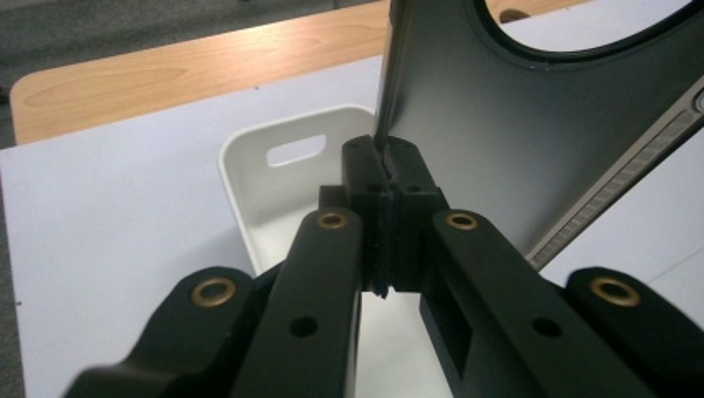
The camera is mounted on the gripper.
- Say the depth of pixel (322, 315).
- Around 5.6 cm
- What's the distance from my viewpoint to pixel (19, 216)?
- Around 25.2 cm
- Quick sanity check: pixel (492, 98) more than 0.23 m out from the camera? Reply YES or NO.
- NO
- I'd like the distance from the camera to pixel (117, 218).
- Around 26.1 cm
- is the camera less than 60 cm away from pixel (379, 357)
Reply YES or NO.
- YES
